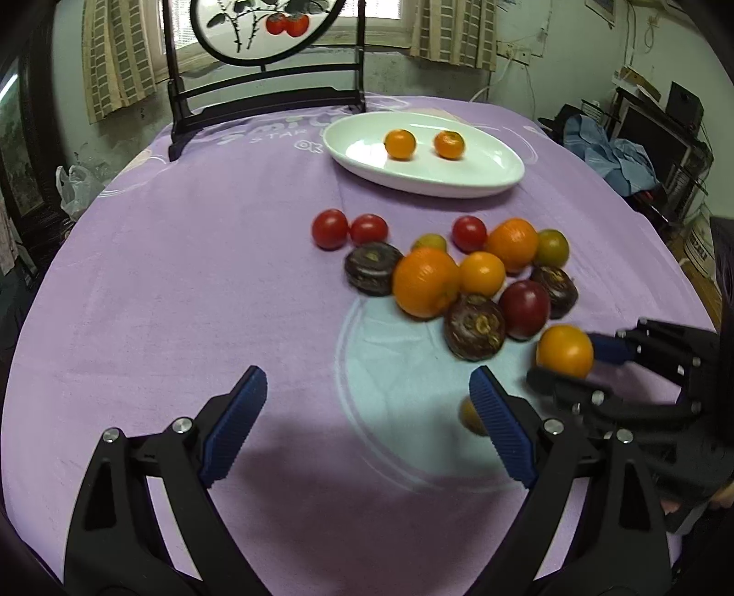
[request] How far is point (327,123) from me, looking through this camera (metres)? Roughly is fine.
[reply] ~0.40 metres
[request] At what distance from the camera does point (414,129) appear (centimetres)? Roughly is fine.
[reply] ~38 centimetres
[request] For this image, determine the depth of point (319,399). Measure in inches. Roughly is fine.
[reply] ~6 inches
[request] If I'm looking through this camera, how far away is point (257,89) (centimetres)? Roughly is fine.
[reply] ~82 centimetres
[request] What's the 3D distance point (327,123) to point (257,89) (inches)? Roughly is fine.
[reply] ~29 inches
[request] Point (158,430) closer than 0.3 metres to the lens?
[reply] yes
